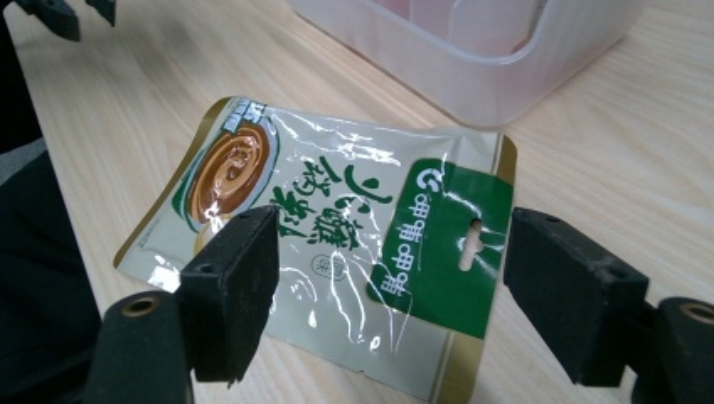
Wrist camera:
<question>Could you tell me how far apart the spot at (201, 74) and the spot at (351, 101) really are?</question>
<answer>12.3cm</answer>
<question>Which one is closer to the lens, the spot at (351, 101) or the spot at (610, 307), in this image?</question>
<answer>The spot at (610, 307)</answer>
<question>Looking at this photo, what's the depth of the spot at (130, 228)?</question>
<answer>20.0cm</answer>
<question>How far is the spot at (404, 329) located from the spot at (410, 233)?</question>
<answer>4.1cm</answer>
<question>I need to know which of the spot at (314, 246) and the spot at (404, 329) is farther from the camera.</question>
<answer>The spot at (314, 246)</answer>
